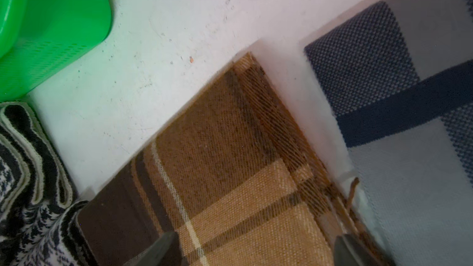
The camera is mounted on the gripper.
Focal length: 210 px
- the bright green basket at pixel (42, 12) left-right offset from the gripper axis: 19.6 centimetres left.
- the bright green basket distance from viewpoint: 18.4 centimetres.
